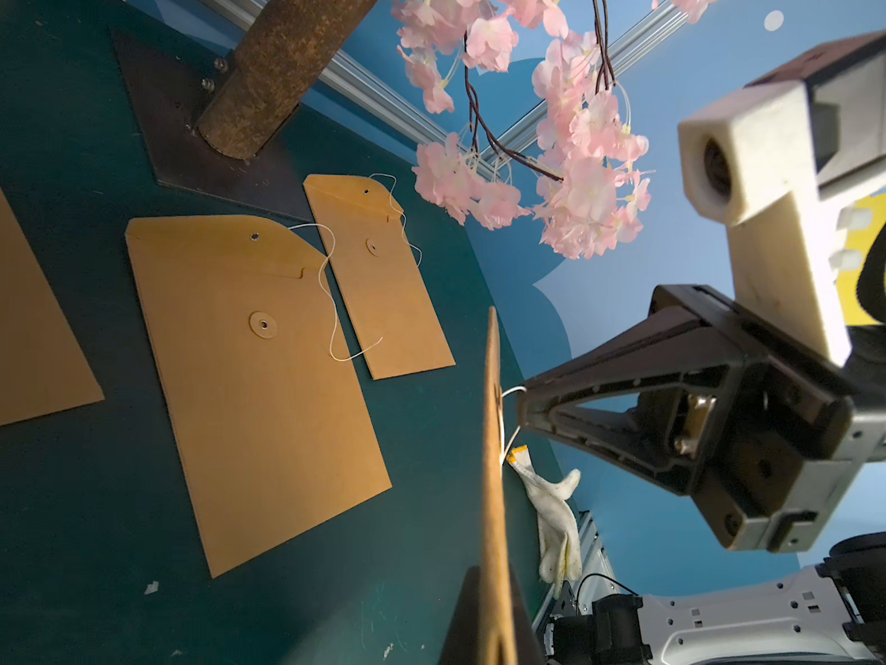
how wide the large envelope located at (x=267, y=412) is?
Options: 83 mm | 133 mm
=> 133 mm
How far does the camera sit from the dark base plate located at (x=260, y=184)?
Options: 381 mm | 678 mm
=> 381 mm
